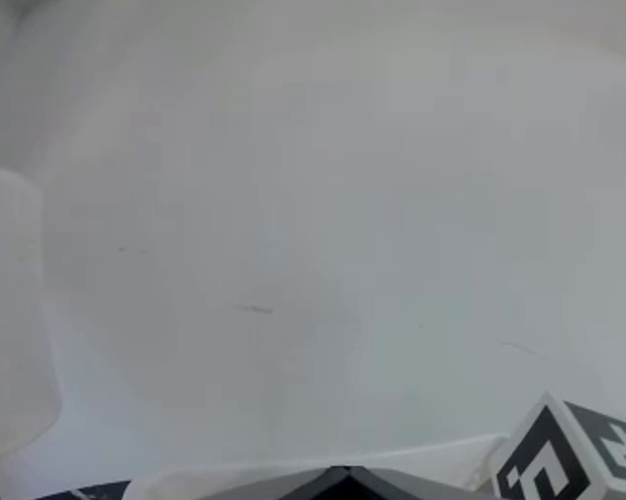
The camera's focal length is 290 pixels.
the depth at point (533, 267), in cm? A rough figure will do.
about 40 centimetres
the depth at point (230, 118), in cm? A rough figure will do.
about 51 centimetres
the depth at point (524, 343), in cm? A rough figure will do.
about 38 centimetres
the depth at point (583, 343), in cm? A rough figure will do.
about 37 centimetres
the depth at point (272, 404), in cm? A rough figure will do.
about 41 centimetres
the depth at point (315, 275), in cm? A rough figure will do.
about 44 centimetres
